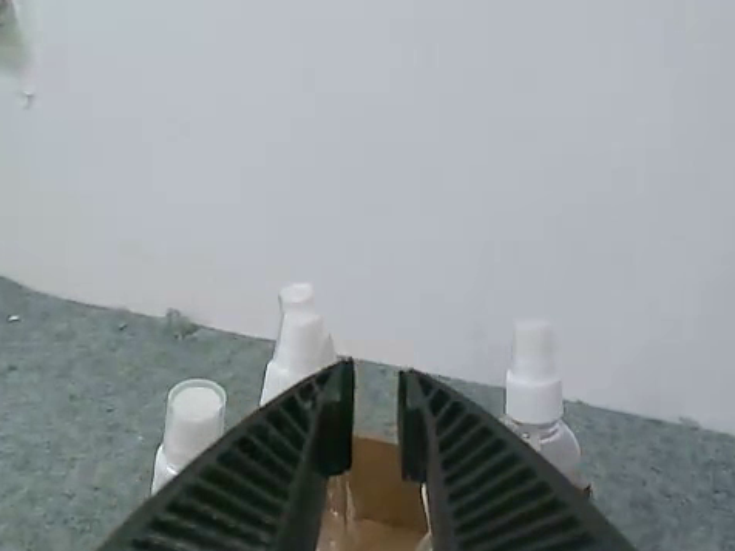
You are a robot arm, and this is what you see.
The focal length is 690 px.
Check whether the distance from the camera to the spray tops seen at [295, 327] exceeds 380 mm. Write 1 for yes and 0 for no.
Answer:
0
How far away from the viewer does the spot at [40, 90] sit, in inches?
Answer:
The depth of the spot at [40, 90] is 24 in.
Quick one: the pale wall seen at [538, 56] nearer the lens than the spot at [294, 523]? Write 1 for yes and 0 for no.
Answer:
0
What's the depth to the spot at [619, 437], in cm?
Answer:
Looking through the camera, the spot at [619, 437] is about 45 cm away.
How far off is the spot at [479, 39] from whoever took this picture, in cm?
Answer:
In this image, the depth of the spot at [479, 39] is roughly 43 cm.
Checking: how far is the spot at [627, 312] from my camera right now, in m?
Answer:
Relative to the camera, the spot at [627, 312] sits at a depth of 0.45 m.
